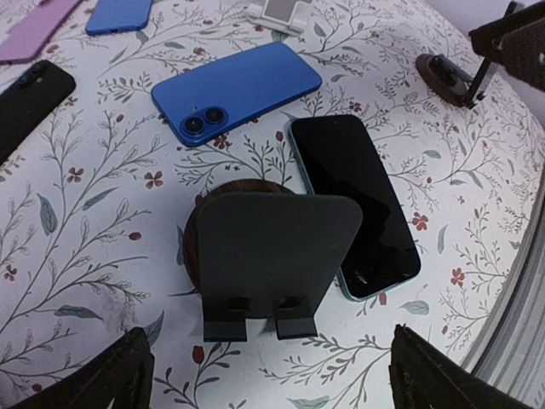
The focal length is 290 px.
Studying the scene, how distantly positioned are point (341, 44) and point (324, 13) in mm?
71

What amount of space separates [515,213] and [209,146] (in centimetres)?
35.4

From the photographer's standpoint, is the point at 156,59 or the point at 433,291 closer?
the point at 433,291

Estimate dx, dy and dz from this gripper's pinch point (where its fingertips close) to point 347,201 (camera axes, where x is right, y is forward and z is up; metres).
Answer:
(0.030, 0.018, 0.051)

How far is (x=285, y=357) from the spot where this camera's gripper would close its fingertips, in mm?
85

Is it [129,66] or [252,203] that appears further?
[129,66]

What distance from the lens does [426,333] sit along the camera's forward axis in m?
0.19

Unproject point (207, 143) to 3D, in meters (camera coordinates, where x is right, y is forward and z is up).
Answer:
(-0.047, 0.212, 0.042)

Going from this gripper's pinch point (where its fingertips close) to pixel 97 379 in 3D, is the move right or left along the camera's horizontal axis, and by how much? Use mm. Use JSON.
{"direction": "left", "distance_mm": 46}

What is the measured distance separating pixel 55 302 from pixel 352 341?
19.9 centimetres

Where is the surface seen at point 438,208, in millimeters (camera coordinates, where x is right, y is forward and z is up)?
(156, 237, -8)

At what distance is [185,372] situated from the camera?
0.488ft

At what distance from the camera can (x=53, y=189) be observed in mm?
171

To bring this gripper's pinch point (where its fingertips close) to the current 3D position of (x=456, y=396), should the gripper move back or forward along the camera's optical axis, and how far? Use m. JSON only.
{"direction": "back", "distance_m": 0.043}

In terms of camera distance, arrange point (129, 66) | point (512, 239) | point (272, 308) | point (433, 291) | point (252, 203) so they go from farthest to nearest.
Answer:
1. point (512, 239)
2. point (129, 66)
3. point (433, 291)
4. point (272, 308)
5. point (252, 203)

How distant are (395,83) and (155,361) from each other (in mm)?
348

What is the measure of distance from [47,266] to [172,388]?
114mm

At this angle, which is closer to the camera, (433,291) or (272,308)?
(272,308)

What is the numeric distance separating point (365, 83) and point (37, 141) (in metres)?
0.32

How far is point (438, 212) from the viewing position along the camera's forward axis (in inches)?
9.27

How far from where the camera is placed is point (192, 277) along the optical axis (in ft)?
0.55

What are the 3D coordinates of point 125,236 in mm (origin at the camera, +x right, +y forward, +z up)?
(-94, 173, -24)

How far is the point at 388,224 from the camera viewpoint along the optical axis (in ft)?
0.68

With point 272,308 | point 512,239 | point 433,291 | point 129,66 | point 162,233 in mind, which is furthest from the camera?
point 512,239

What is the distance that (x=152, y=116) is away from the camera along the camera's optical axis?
0.21 meters

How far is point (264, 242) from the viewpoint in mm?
120

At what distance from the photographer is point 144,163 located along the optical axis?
7.67 inches
